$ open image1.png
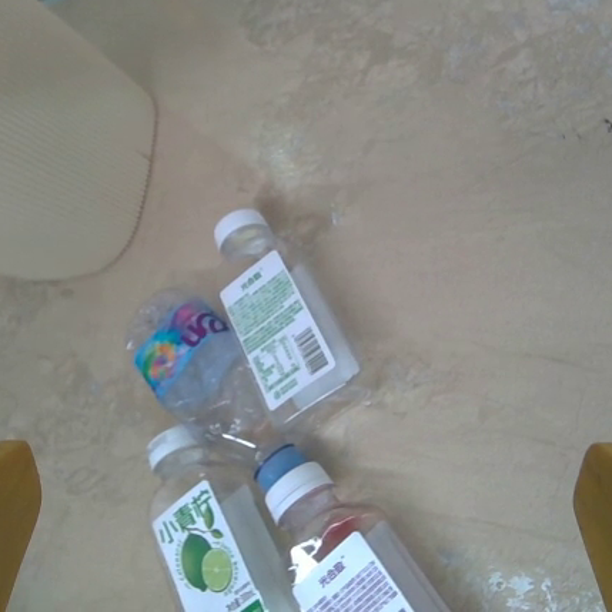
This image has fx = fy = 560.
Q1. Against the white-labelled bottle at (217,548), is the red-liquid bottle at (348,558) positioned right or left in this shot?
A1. right

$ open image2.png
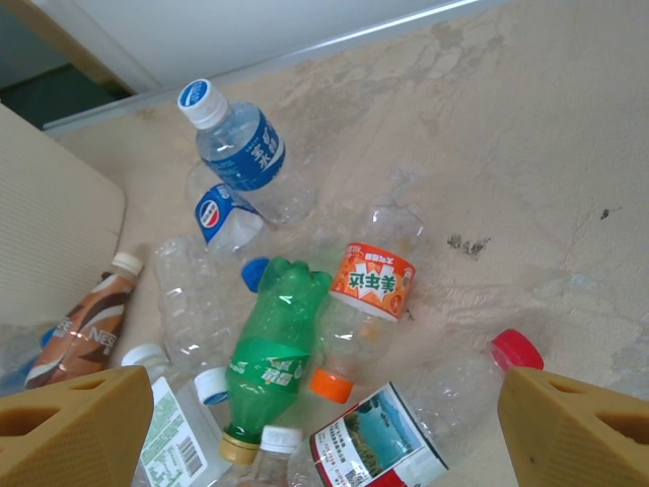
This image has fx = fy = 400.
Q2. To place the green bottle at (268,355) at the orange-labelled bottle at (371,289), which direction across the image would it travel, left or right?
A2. right

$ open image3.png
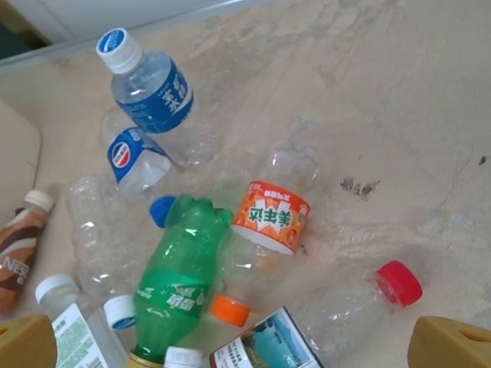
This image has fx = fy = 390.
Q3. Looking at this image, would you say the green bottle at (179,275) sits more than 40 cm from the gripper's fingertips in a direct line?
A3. no

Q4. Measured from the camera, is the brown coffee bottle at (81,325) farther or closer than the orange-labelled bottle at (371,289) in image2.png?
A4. farther

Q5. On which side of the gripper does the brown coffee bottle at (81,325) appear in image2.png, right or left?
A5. left

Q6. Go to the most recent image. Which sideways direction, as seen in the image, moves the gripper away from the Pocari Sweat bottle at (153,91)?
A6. right

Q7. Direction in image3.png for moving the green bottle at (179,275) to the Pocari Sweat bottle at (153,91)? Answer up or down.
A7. up

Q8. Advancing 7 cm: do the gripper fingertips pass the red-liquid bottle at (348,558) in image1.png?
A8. no

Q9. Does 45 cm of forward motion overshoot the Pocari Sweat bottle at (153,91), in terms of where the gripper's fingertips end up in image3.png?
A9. yes

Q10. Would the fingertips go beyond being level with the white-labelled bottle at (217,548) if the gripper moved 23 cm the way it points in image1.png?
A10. yes

